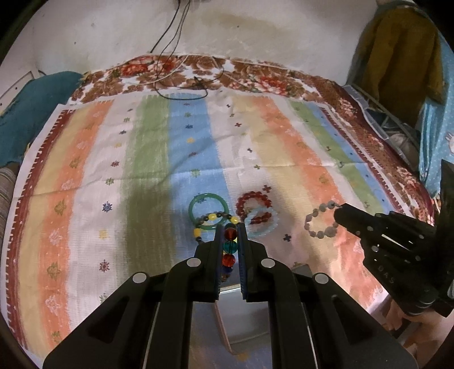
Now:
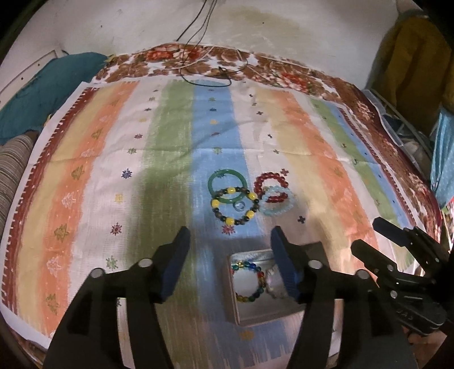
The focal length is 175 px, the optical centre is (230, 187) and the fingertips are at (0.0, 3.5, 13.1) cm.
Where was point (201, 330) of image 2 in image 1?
[199, 357]
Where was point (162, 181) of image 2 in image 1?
[142, 213]
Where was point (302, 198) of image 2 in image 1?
[286, 215]
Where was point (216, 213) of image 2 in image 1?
[199, 242]
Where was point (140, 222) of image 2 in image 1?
[126, 259]
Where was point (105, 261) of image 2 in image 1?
[100, 299]
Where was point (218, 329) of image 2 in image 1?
[215, 353]
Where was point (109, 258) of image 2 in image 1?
[101, 295]
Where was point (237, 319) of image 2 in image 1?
[227, 344]
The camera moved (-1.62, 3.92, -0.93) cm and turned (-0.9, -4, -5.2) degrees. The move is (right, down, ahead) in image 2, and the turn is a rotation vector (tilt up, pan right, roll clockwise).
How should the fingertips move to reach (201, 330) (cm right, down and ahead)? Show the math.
In image 1: (199, 357)
Lens distortion: too large to triangulate
Estimated depth ≈ 17.6 cm
Right of the camera ≈ -3.8 cm
Down from the camera ≈ 19.4 cm
From the fingertips = (right, down, depth) − fingertips = (-3.8, 19.4, 17.6) − (0.0, 3.5, 13.1) = (-3.8, 15.9, 4.5) cm
If I closed now, would that point be between the fingertips? no
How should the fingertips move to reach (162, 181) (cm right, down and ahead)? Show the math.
In image 1: (142, 213)
Lens distortion: too large to triangulate
Estimated depth ≈ 30.6 cm
Right of the camera ≈ -12.5 cm
Down from the camera ≈ -1.0 cm
From the fingertips = (right, down, depth) − fingertips = (-12.5, -1.0, 30.6) − (0.0, 3.5, 13.1) = (-12.5, -4.5, 17.5) cm
If I closed now, would that point be between the fingertips? no
